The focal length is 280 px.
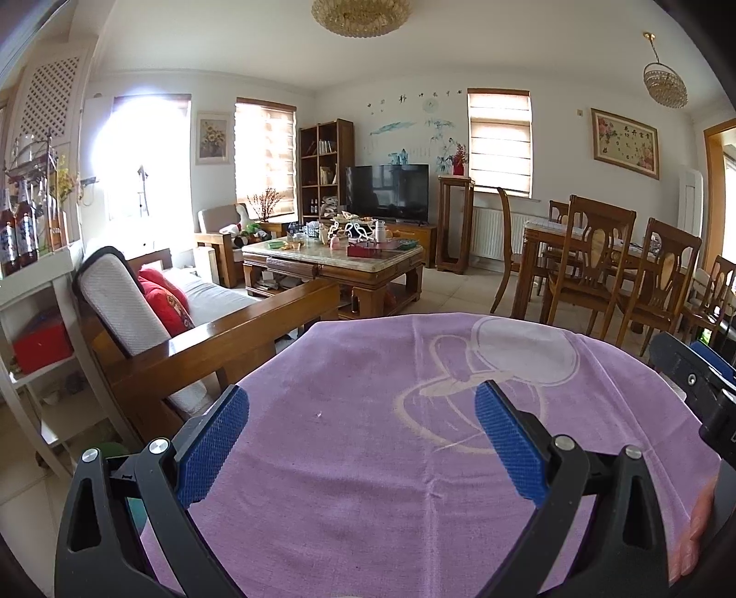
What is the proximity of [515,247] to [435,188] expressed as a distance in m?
1.240

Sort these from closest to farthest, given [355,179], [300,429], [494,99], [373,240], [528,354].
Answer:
1. [300,429]
2. [528,354]
3. [373,240]
4. [494,99]
5. [355,179]

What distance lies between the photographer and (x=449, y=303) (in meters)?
2.384

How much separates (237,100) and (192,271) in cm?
244.2

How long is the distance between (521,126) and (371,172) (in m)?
2.136

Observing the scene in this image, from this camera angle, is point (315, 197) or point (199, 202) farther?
point (315, 197)

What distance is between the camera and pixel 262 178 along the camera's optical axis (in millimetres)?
3633

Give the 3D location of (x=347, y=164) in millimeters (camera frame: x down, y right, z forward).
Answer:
(-2115, -218, 3853)

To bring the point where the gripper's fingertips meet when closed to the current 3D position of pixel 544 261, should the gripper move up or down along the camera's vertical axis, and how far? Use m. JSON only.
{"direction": "up", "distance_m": 0.393}

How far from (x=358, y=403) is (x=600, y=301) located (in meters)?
1.796

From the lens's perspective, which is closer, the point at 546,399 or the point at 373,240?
the point at 546,399

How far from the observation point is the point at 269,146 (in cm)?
356.7

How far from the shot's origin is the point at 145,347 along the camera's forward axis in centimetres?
71.0

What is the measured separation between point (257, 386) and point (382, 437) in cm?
16.0

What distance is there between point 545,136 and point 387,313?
295.0 cm

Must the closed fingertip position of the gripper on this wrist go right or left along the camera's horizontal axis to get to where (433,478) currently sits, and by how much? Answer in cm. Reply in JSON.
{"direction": "right", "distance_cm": 5.9}

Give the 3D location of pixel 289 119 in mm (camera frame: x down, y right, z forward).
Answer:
(-2964, -1161, 3687)

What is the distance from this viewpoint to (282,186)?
13.022 ft

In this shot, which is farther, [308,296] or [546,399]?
[308,296]

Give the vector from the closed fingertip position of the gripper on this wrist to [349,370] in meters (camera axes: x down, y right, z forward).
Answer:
(0.042, -0.016, 0.214)

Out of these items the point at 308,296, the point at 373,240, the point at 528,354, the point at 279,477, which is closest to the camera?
the point at 279,477

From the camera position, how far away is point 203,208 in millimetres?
3027

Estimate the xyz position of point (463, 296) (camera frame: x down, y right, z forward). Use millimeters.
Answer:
(-105, 933, 2520)

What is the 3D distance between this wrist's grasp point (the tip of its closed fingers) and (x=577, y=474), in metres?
0.100

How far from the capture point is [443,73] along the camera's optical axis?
9.041 ft

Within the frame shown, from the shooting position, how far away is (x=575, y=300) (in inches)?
55.16

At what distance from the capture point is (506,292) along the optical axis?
2.447 m
